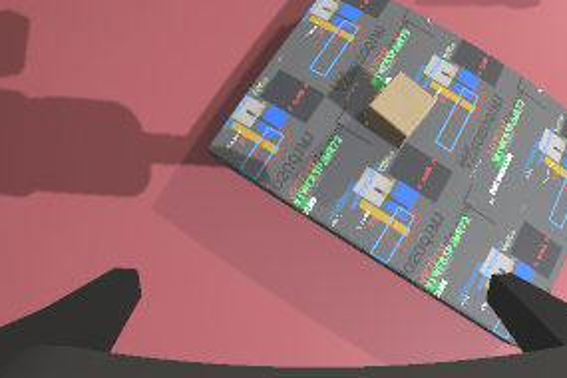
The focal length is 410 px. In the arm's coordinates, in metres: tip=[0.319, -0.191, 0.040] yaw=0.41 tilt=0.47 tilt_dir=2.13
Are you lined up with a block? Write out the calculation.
Block: pixel (398, 108)
Going straight down, the gripper lands at: (318, 278)
Gap right in the picture: about 0.038 m
Gap up in the picture: about 0.080 m
Picture right, in the arm's axes = (cos(yaw), sin(yaw)) = (cos(0.41), sin(0.41)) = (0.917, 0.399)
Picture up, in the arm's axes = (-sin(yaw), cos(yaw)) = (-0.399, 0.917)
Move = gap right * picture right + gap up * picture up = 0.038 * (0.917, 0.399) + 0.080 * (-0.399, 0.917) = (0.003, 0.089) m
Target = tip + move = (0.319, -0.191) + (0.003, 0.089) = (0.322, -0.102) m
Distance to move = sqrt(0.003^2 + 0.089^2) = 0.089 m
Lined up (within 0.02 m)? 0.089 >= 0.02, so no
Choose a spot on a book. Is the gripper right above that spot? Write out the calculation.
Book: pixel (450, 176)
Going straight down, the gripper lands at: (318, 278)
Gap right in the picture: about 0.070 m
Gap up in the picture: about 0.053 m
Picture right, in the arm's axes = (cos(yaw), sin(yaw)) = (cos(0.41), sin(0.41)) = (0.917, 0.399)
Picture up, in the arm's axes = (-sin(yaw), cos(yaw)) = (-0.399, 0.917)
Move = gap right * picture right + gap up * picture up = 0.070 * (0.917, 0.399) + 0.053 * (-0.399, 0.917) = (0.043, 0.077) m
Target = tip + move = (0.319, -0.191) + (0.043, 0.077) = (0.362, -0.114) m
Distance to move = sqrt(0.043^2 + 0.077^2) = 0.088 m
Lined up (within 0.02 m)? 0.088 >= 0.02, so no
